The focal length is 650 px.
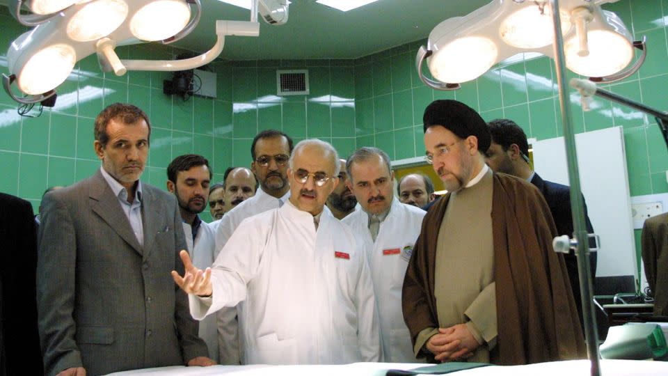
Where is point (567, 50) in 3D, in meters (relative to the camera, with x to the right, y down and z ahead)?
(0.69, -0.41, 1.92)

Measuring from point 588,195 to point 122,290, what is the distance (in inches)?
188

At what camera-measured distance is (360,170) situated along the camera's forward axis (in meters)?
3.21

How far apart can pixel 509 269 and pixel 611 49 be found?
0.90m

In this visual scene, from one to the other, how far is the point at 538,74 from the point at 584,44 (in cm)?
512

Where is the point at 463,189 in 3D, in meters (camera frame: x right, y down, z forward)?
(0.55, 0.01, 2.74)

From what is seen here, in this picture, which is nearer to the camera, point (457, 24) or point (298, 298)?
point (457, 24)

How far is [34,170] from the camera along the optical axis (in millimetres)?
5988

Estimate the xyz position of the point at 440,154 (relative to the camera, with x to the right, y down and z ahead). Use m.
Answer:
(0.44, -0.14, 2.69)

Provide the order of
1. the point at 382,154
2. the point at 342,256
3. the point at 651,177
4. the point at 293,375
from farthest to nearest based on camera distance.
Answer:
the point at 651,177 > the point at 382,154 > the point at 342,256 > the point at 293,375

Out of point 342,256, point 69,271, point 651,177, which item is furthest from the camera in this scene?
point 651,177

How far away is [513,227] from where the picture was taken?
8.09 feet

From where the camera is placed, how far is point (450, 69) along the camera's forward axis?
1985 mm

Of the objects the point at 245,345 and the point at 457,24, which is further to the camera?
the point at 245,345

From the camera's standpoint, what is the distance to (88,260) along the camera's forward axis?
232 cm

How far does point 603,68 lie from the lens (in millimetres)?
1937

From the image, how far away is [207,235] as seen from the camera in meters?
3.59

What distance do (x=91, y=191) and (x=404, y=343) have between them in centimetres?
150

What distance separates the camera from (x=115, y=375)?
201cm

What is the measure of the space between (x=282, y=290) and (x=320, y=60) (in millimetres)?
5633

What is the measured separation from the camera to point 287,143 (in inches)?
143

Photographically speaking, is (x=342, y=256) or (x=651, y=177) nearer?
(x=342, y=256)

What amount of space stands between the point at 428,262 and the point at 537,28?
1149 mm
